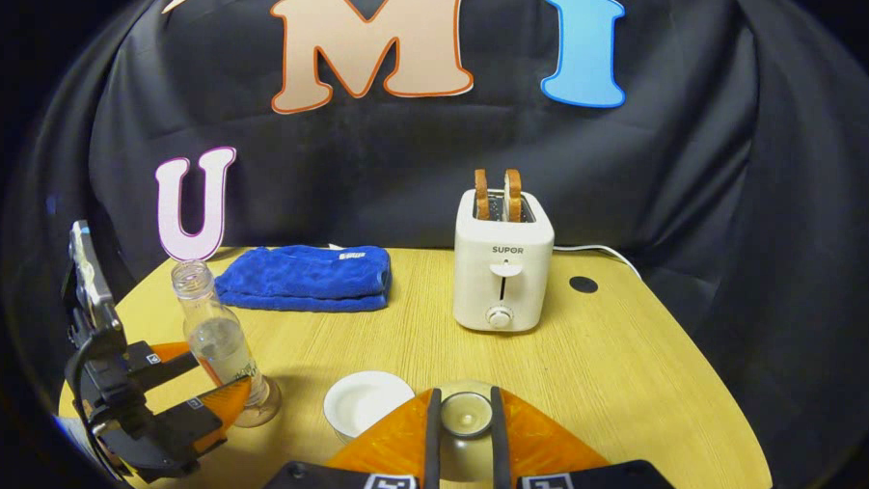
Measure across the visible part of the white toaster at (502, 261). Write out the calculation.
Actual size: about 11.8 cm
Opposite edges: (455, 259), (549, 263)
Apparent size = sqrt((549 - 455)^2 + (263 - 259)^2) = 94 px
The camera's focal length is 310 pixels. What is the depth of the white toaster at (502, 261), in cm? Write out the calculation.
Distance from the camera = focal length * actual size / apparent size = 310 * 11.8 / 94 = 38.9 cm
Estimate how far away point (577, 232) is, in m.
0.62
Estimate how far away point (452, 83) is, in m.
0.47
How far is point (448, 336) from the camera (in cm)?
42.7
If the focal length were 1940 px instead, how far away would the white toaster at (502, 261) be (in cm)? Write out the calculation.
Distance from the camera = focal length * actual size / apparent size = 1940 * 11.8 / 94 = 243.5 cm
